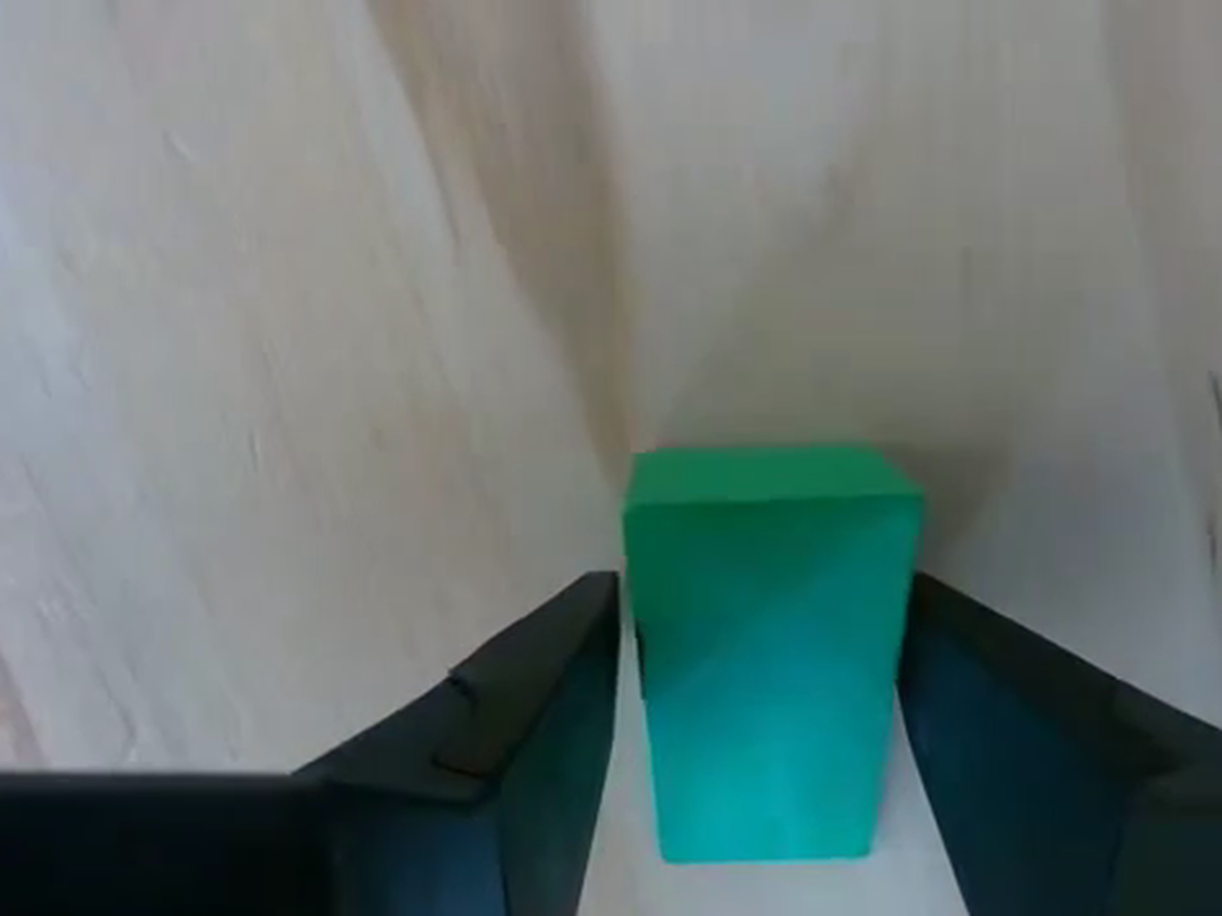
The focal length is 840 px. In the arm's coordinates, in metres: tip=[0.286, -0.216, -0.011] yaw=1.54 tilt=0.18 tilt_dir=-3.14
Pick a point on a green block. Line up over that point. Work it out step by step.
Green block: pixel (770, 641)
Going straight down, the gripper lands at: (769, 616)
Gap right in the picture ≈ -0.001 m
Gap up in the picture ≈ 0.002 m
Picture right, in the arm's axes = (cos(yaw), sin(yaw)) = (cos(1.54), sin(1.54)) = (0.031, 1.000)
Picture up, in the arm's axes = (-sin(yaw), cos(yaw)) = (-1.000, 0.031)
Move = gap right · picture right + gap up · picture up = -0.001 · (0.031, 1.000) + 0.002 · (-1.000, 0.031) = (-0.002, -0.001) m
New position = tip + move = (0.286, -0.216) + (-0.002, -0.001) = (0.284, -0.217) m
Distance to move = √((-0.002)² + (-0.001)²) = 0.002 m
Lined up before moving (within 0.02 m)? 0.002 < 0.02, so yes
